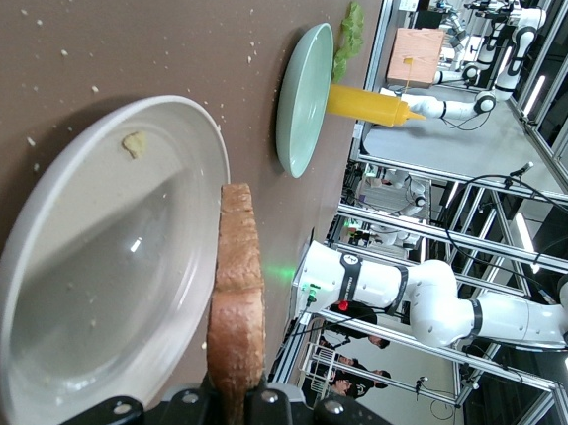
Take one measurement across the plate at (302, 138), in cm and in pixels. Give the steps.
True size ≈ 17.3 cm
Opposite edges: (288, 172), (317, 25)
Apparent size = √((317 − 288)² + (172 − 25)²) = 150 px
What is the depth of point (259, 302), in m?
0.12
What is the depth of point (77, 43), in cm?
16.2
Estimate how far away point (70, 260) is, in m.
0.18
